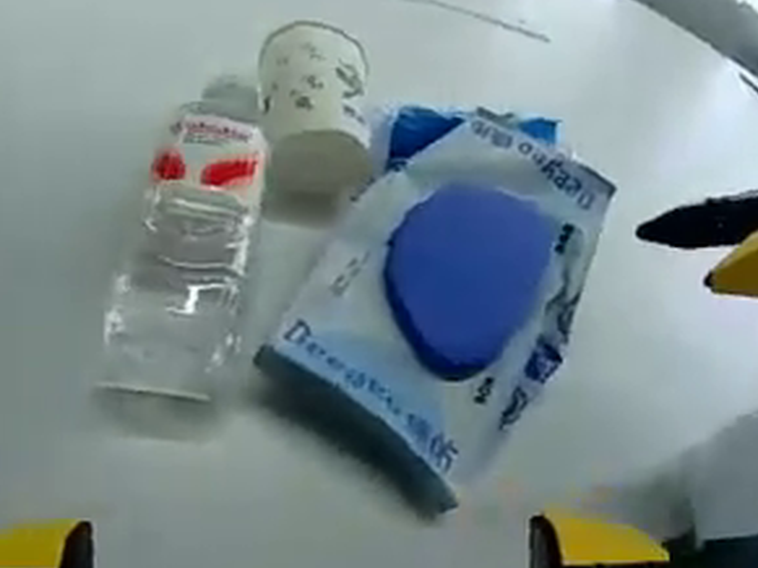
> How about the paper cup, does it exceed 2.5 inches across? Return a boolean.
false
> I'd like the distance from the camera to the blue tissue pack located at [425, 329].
9.4 inches
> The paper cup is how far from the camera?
11.0 inches
